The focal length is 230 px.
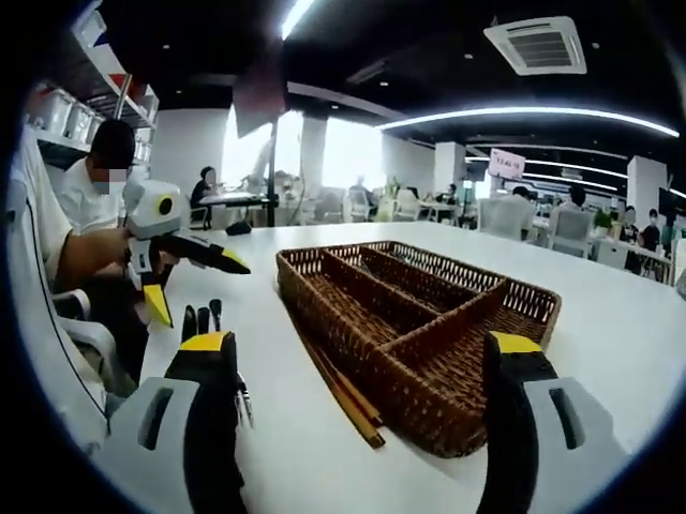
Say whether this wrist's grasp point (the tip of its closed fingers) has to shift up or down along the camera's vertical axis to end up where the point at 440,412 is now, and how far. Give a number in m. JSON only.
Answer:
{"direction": "down", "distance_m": 0.043}

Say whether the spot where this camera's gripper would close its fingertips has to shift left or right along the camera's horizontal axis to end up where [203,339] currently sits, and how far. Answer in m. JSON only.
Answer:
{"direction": "left", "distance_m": 0.082}

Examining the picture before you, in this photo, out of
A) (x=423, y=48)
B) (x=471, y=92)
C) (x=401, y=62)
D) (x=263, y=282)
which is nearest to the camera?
(x=263, y=282)

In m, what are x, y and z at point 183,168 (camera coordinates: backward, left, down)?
(-3.169, 3.199, -1.283)

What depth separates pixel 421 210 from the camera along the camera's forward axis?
12.252ft

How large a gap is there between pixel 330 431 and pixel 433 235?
2.679 feet

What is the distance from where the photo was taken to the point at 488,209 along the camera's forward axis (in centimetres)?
192.6

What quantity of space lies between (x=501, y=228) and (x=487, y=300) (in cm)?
200.9

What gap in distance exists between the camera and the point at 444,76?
2.644m

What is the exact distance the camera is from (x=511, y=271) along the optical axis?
449mm

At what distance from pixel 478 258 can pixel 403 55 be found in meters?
3.169

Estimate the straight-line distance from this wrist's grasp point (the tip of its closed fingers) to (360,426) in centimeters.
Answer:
7.5

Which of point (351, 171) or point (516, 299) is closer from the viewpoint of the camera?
point (516, 299)

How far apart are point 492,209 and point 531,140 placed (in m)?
3.367

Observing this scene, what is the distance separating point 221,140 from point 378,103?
3142 mm

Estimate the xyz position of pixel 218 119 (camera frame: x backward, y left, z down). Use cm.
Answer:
(-337.1, 268.5, -230.6)

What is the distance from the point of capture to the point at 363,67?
2865 mm

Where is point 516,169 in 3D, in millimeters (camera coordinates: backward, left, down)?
(-2305, -2067, -881)

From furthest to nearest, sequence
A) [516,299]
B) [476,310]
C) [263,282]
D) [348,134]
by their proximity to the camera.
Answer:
[348,134]
[263,282]
[516,299]
[476,310]

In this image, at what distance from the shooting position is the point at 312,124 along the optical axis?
433.9cm

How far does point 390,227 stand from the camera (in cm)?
96.6

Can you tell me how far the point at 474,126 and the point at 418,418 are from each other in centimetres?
552.0

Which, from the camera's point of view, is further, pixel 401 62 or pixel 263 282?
pixel 401 62

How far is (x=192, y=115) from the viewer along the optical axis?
10.029 ft

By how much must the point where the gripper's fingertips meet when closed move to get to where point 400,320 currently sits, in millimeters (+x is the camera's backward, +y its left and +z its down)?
(-108, -38, 36)

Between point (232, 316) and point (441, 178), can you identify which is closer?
point (232, 316)

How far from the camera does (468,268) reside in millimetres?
334
